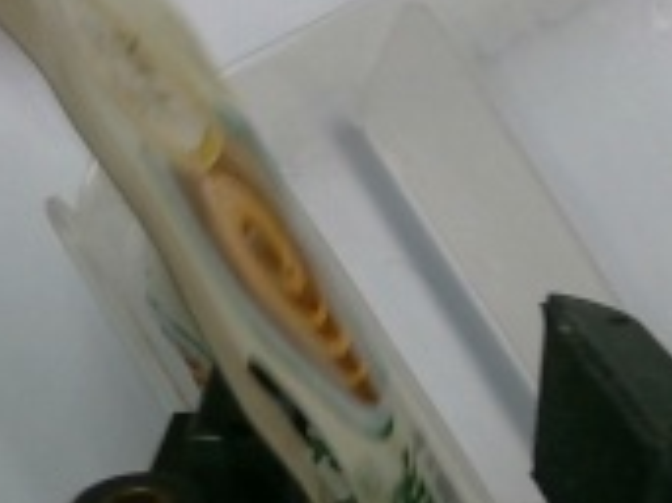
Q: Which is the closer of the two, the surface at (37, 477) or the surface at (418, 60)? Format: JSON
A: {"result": "surface at (37, 477)"}
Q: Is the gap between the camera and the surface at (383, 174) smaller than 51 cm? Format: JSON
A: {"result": true}
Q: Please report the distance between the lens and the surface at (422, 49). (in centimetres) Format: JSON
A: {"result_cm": 25.4}
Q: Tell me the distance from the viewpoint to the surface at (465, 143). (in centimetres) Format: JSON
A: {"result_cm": 25.6}
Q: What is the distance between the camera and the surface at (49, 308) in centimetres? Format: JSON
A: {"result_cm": 22.4}
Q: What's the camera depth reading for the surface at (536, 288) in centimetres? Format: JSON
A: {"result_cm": 24.9}
